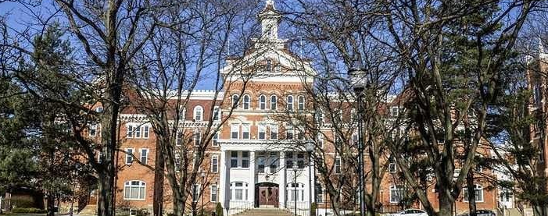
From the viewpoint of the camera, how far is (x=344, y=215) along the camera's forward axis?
150ft

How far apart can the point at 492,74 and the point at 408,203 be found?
15.9 meters

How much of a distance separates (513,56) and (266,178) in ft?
115

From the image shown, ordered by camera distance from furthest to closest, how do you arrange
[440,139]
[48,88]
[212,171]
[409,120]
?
[212,171] > [440,139] > [409,120] > [48,88]

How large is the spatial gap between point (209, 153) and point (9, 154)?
982 inches

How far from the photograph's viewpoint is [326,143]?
2143 inches

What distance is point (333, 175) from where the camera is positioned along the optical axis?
49.5 metres

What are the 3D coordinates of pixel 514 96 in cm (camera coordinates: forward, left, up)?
(2882, -1275, 62)

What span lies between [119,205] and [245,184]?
13.1 m

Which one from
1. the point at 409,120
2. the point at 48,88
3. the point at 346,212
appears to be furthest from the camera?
the point at 346,212

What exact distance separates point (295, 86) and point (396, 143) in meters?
34.9

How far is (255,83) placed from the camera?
54.5 meters

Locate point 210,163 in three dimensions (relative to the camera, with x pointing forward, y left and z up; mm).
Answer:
(60836, 7029, -6165)

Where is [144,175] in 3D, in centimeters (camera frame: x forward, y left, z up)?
(5864, 1387, -727)

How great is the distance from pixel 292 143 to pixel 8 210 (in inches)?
1515

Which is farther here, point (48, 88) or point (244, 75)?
point (244, 75)

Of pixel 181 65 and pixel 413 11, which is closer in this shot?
pixel 413 11

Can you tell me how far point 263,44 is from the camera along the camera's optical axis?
70.6ft

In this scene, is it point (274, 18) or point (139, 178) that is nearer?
point (274, 18)

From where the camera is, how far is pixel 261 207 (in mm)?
54074

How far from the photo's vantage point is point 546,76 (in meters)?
22.0

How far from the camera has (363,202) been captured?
1138cm

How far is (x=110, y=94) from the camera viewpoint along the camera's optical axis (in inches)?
546
